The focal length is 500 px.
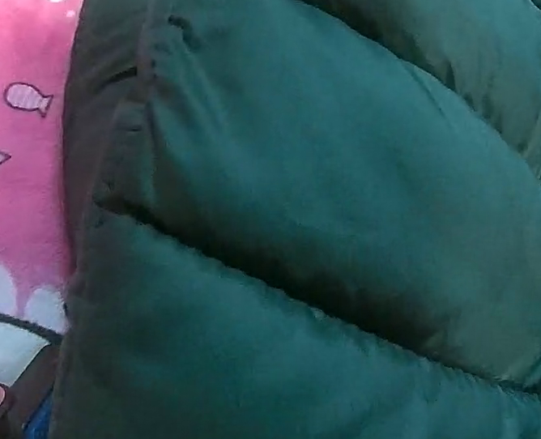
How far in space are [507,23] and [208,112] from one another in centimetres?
5.8

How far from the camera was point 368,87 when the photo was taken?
6.6 centimetres

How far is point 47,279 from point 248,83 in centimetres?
6.9

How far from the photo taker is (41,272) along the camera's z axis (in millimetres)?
102

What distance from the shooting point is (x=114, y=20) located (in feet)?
0.312

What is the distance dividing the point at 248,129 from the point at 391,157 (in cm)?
2.1

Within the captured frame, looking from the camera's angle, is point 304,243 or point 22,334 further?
point 22,334

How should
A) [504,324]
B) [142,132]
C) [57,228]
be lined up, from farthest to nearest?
[57,228] → [504,324] → [142,132]

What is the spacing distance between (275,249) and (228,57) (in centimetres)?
2.5

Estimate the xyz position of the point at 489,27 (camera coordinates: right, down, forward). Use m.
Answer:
(0.037, -0.033, 0.076)

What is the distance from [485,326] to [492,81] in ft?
0.141

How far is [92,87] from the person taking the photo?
3.78 inches

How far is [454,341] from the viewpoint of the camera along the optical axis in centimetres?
7.6

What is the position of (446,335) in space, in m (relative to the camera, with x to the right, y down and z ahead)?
(0.028, 0.019, 0.076)

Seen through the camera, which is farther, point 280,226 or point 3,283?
point 3,283

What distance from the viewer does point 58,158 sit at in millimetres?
116

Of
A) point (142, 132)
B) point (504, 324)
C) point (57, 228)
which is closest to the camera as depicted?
point (142, 132)

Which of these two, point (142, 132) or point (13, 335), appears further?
point (13, 335)

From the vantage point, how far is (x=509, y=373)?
0.084m

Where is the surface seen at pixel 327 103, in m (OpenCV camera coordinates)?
(0.007, -0.015, 0.064)

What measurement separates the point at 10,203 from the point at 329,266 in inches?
3.12

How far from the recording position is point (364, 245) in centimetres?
6.7

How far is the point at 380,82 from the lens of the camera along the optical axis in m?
0.067
